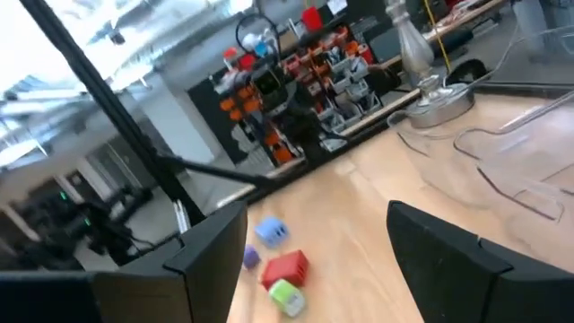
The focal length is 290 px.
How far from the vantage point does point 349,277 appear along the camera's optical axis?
13.74 inches

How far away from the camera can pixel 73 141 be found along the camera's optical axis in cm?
430.7

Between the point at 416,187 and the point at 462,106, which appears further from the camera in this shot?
the point at 462,106

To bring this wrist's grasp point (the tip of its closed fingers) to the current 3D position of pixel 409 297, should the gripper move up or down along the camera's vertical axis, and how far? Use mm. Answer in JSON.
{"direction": "down", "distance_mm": 114}

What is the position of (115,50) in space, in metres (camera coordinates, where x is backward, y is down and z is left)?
(-4.161, -1.620, 2.530)

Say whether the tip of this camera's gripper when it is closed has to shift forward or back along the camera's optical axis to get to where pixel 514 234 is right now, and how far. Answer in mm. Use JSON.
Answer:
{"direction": "forward", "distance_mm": 169}

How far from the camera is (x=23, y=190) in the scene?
4.203 m

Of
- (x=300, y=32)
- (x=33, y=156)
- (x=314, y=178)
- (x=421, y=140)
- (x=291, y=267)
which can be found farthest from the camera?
(x=33, y=156)

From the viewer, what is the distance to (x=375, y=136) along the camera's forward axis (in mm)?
712

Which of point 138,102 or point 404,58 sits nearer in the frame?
point 404,58

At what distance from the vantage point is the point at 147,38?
4.192 meters

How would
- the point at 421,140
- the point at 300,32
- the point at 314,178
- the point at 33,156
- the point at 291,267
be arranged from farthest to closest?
the point at 33,156 > the point at 300,32 > the point at 314,178 > the point at 291,267 > the point at 421,140

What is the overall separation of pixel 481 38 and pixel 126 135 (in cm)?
425.3

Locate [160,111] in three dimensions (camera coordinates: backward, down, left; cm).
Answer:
(-447.7, -78.4, 199.4)

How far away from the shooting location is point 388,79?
11.312ft

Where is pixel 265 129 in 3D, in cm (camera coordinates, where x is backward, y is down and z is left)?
(-56.1, -6.3, 4.7)

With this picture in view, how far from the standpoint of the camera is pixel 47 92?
13.558 feet

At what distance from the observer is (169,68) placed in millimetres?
4360

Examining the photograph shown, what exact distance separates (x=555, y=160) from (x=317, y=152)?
467 millimetres

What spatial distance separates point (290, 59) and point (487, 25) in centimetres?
314.5

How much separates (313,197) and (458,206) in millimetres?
294

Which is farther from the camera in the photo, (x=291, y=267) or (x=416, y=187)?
(x=416, y=187)

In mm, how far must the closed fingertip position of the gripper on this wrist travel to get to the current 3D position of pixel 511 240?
268

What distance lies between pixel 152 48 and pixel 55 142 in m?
2.017

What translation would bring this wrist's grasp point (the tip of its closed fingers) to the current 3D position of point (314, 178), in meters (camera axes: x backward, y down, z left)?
(-0.577, 0.021, -0.049)

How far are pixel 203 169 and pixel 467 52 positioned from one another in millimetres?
3380

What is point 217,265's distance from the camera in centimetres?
7.6
